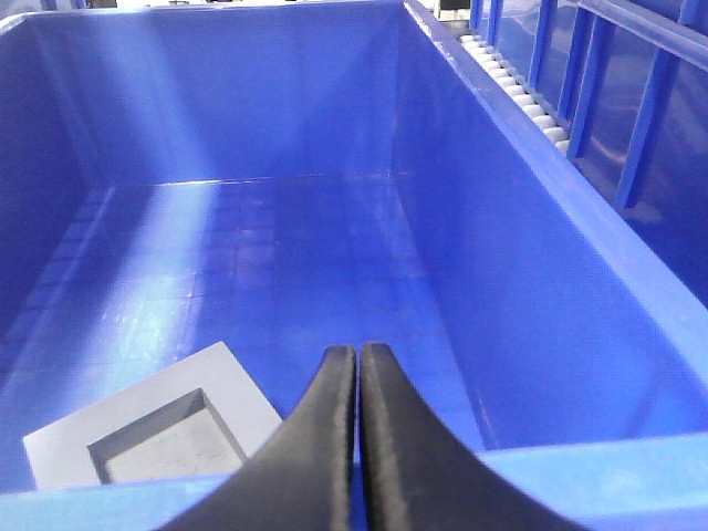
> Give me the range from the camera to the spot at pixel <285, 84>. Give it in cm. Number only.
52.0
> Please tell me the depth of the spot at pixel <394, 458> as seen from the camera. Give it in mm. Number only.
74
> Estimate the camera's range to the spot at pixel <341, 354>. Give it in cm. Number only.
11.0
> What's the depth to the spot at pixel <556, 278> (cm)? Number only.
21.7
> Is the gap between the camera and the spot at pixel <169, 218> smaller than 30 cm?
No
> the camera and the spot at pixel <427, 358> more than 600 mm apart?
No
